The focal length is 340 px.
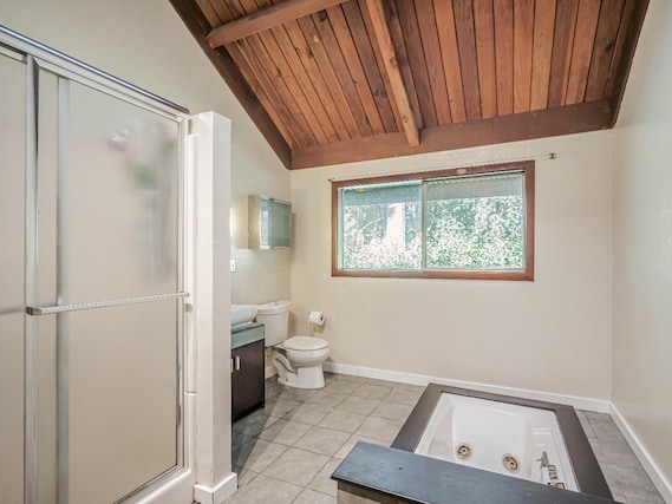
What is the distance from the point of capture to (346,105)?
10.3 ft

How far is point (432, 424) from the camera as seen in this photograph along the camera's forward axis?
2061mm

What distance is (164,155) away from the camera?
166 cm

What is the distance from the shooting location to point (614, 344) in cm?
245

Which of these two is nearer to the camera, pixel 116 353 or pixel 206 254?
pixel 116 353

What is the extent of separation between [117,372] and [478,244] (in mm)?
2783

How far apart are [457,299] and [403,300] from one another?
1.68ft

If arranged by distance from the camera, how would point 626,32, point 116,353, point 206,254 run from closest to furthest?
1. point 116,353
2. point 206,254
3. point 626,32

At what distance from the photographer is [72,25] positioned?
193 centimetres

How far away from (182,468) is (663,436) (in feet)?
7.97

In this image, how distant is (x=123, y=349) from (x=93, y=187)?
69 cm

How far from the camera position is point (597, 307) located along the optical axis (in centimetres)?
256

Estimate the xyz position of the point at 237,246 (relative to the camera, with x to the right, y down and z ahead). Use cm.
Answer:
(-88, -5, 311)

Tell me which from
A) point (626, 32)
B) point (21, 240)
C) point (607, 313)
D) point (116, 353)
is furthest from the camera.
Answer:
point (607, 313)

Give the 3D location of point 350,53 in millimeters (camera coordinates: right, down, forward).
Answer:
(120, -1584, 2698)

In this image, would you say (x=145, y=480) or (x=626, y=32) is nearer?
(x=145, y=480)

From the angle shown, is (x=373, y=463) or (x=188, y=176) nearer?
(x=373, y=463)

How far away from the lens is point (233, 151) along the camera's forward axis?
119 inches

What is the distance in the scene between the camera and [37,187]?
1242 mm

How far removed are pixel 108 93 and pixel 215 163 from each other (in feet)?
1.61

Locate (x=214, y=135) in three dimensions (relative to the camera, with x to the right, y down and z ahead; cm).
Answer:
(-60, -58, 172)

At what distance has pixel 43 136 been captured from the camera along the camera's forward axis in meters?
1.25

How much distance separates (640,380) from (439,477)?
160 cm
